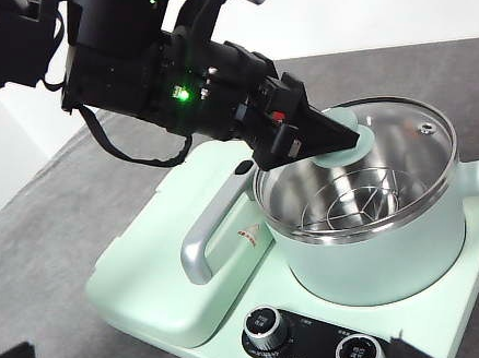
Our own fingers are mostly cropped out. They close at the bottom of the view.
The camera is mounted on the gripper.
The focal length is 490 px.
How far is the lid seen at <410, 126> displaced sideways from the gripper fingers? I need to move sideways to line up with the lid seen at <410, 126>, and the move is 16 centimetres to the right.
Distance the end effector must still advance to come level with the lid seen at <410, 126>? Along the gripper's pointing direction, the lid seen at <410, 126> lies ahead of the fingertips by 29 centimetres.
